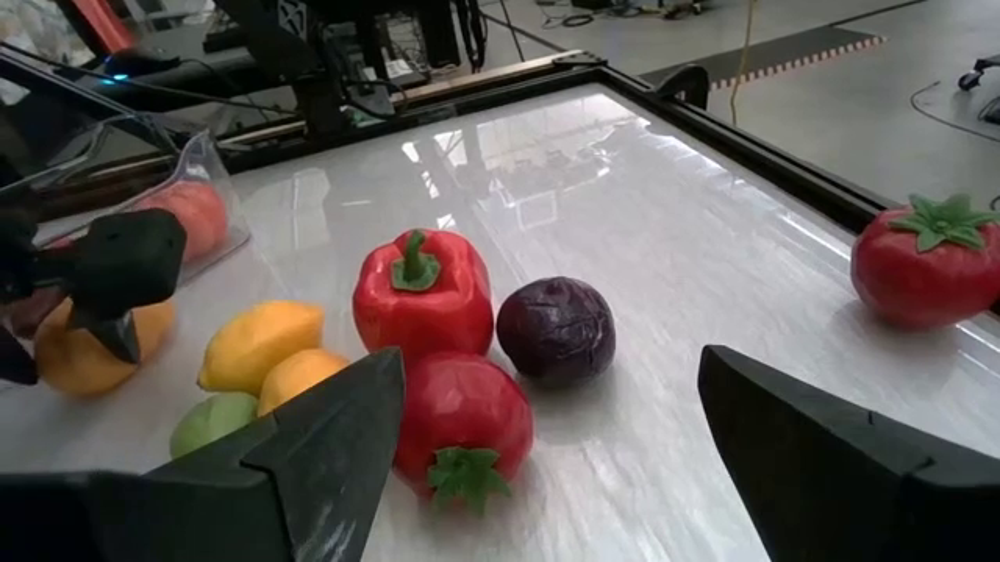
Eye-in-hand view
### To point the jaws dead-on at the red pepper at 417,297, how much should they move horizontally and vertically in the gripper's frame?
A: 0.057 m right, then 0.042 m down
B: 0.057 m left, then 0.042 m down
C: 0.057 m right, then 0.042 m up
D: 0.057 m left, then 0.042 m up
B

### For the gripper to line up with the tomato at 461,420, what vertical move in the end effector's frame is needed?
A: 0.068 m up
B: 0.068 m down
B

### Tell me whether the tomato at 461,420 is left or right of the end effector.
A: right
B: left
B

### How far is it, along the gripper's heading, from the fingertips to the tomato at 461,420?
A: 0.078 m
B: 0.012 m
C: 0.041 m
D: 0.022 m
A

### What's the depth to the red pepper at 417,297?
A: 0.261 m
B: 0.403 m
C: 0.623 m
A

